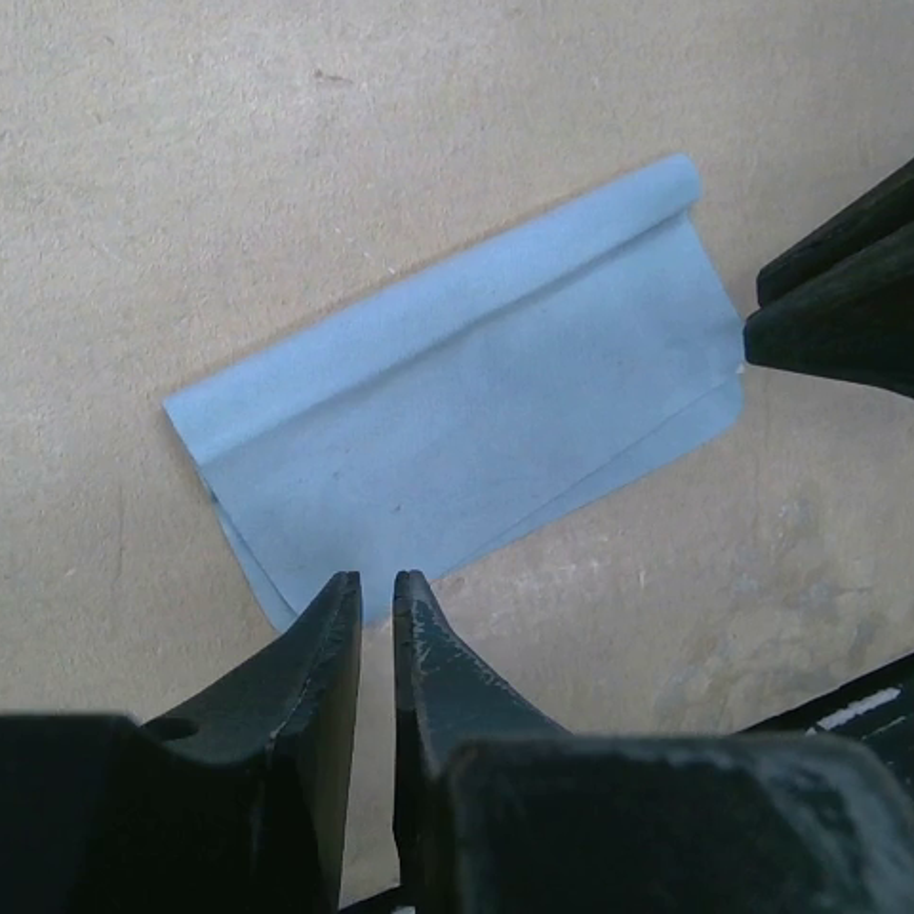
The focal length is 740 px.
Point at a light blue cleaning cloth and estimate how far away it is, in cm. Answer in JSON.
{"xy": [526, 376], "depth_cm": 17.8}
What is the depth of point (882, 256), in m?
0.134
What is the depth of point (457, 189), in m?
0.173
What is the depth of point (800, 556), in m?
0.205
